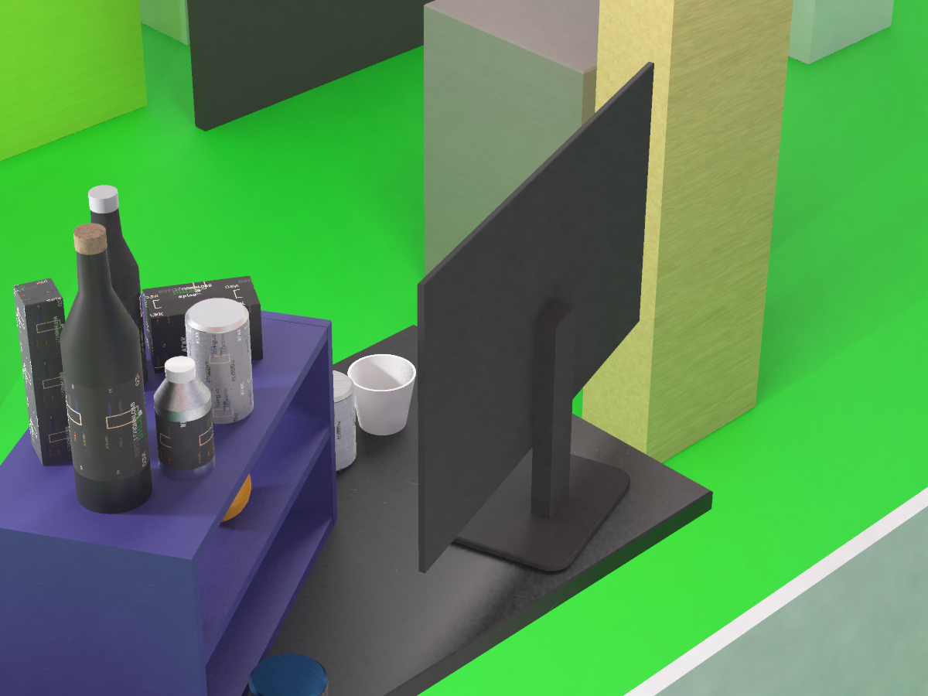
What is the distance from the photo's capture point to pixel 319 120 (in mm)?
5331

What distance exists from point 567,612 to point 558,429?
122.4cm

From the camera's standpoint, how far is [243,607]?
2.495m

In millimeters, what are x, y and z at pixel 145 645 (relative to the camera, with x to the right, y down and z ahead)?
(-319, 297, 2213)

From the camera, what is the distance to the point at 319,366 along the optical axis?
253.0 cm

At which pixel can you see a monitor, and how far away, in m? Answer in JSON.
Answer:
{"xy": [532, 347], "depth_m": 2.526}

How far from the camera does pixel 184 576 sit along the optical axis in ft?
7.059

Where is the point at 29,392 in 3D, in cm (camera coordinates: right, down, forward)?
(-44.0, 4.5, 224.3)

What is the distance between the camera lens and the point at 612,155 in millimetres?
2606

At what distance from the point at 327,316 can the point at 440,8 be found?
69.1 cm

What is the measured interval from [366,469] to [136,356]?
2.174 ft

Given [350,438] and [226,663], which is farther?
[350,438]

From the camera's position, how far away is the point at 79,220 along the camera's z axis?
193.21 inches

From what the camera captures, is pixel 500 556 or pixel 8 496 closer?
pixel 8 496

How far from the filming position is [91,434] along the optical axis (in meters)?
2.150

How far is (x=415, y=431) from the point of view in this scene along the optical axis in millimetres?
2818

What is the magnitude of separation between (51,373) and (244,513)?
1.024ft

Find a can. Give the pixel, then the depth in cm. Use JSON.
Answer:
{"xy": [222, 356], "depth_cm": 228.2}
